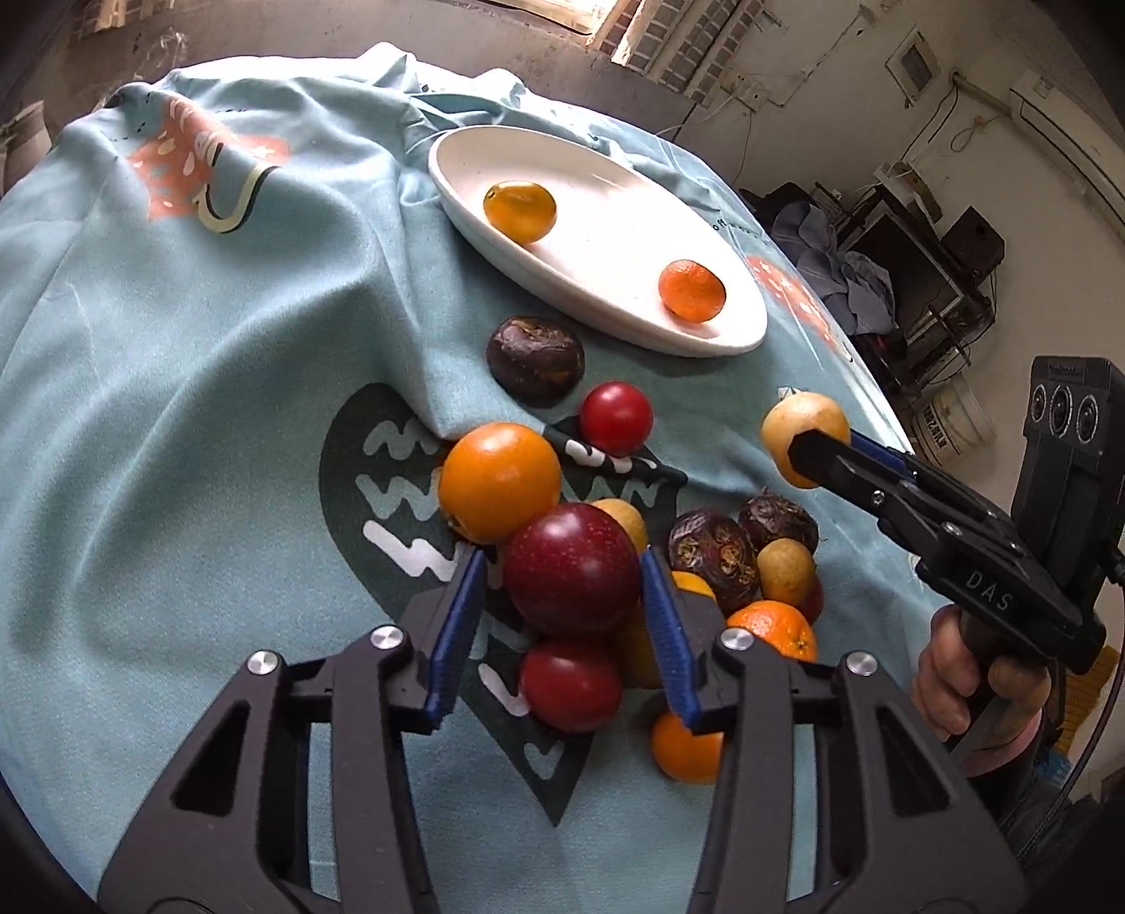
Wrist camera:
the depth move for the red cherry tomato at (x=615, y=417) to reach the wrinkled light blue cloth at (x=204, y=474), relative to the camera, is closer
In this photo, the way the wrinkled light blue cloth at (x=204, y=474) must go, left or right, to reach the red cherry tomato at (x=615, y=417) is right.
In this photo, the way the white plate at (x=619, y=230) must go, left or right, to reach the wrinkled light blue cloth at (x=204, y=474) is left.
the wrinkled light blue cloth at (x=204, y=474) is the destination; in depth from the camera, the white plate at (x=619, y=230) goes closer
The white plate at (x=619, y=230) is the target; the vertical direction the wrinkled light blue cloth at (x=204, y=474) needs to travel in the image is up.
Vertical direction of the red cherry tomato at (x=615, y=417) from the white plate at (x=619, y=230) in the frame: down
